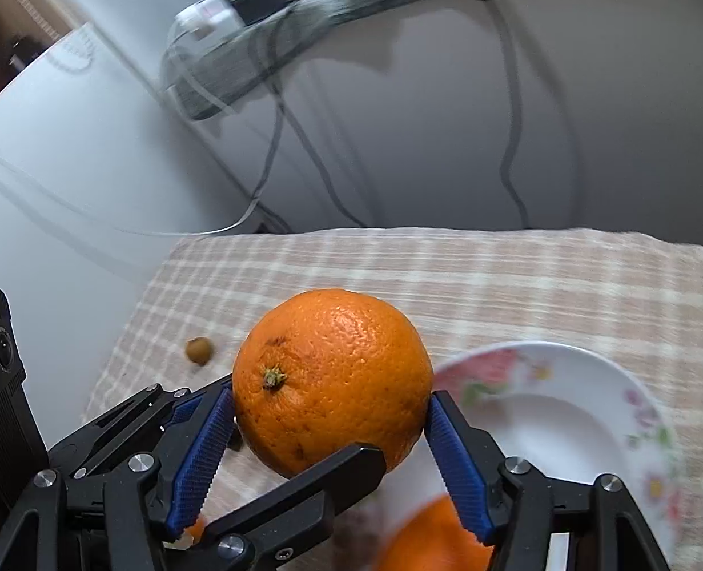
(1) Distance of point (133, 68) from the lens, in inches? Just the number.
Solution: 15.6
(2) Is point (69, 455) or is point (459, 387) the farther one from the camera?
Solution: point (459, 387)
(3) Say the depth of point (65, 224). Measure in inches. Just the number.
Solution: 14.3
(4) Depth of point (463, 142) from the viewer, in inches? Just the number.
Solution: 14.1
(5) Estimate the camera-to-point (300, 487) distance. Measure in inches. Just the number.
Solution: 3.0
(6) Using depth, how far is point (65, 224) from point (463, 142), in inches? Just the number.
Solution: 20.5
